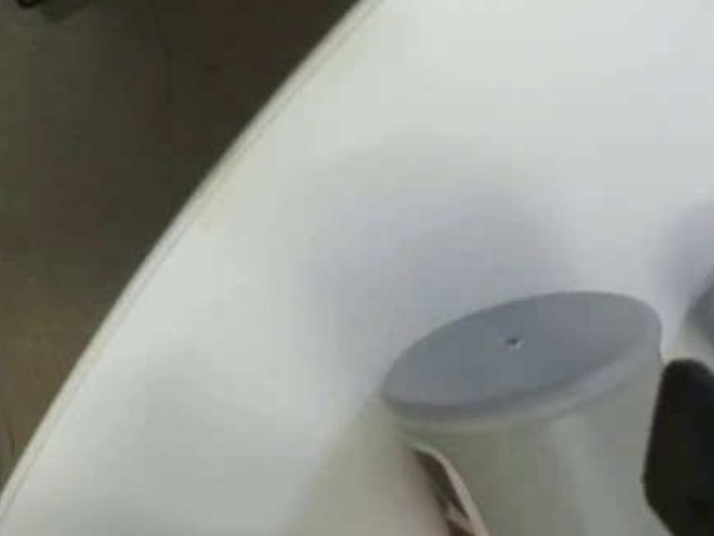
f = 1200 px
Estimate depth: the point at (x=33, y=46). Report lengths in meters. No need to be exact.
Around 0.97 meters.

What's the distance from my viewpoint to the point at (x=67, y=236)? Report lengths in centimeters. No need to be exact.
I'd estimate 100 centimeters.

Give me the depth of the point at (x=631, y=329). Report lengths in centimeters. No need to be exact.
Around 22 centimeters.

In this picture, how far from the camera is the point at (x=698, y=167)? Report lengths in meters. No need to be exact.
It's roughly 0.24 meters from the lens.

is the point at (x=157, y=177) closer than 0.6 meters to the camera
nope

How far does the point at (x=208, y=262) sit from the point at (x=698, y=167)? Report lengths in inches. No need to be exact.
About 4 inches.

